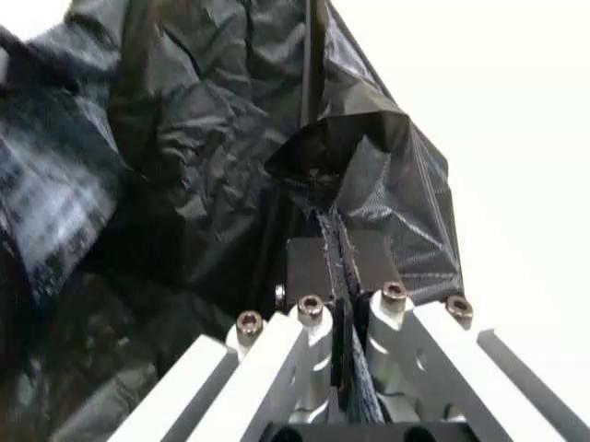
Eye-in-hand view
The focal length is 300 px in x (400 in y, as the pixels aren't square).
camera range to the surface at x=505, y=212 (m) = 0.237
the surface at x=560, y=182 range from camera (m) = 0.228
true distance the surface at x=137, y=35 to the surface at x=548, y=175 (m) = 0.310
the surface at x=511, y=311 distance from viewpoint (m) = 0.248
range the surface at x=461, y=197 to the surface at x=182, y=149 (m) = 0.216
the surface at x=511, y=311 to the surface at x=560, y=182 dist (m) = 0.085
